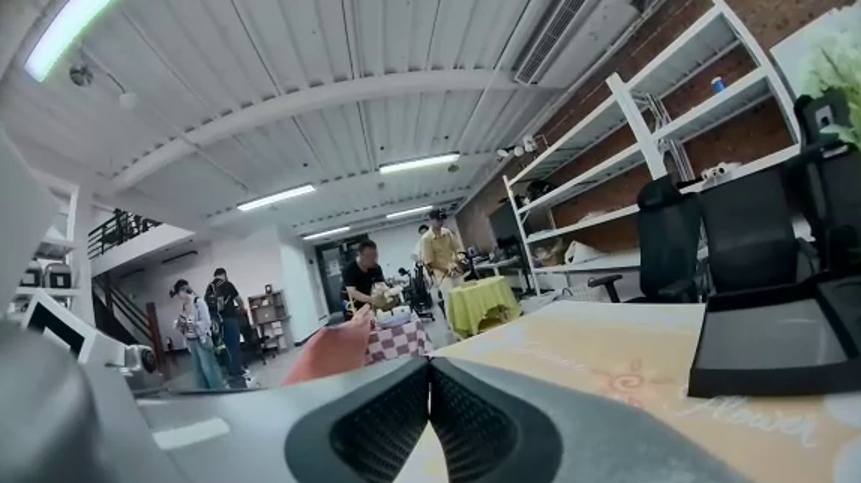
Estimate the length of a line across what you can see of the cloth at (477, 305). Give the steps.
Actual size ≈ 67.4 cm
Edges: (447, 318), (512, 291)
Size in pixels = √((512 − 447)² + (318 − 291)²) = 70 px
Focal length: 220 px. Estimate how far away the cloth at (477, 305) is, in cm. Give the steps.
Distance = focal length × actual size / size in pixels = 220 × 67.4 / 70 = 211.8 cm
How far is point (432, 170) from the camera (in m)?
4.341
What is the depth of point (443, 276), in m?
2.625
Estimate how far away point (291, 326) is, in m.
4.328
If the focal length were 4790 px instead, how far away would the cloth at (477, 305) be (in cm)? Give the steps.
Distance = focal length × actual size / size in pixels = 4790 × 67.4 / 70 = 4612.1 cm
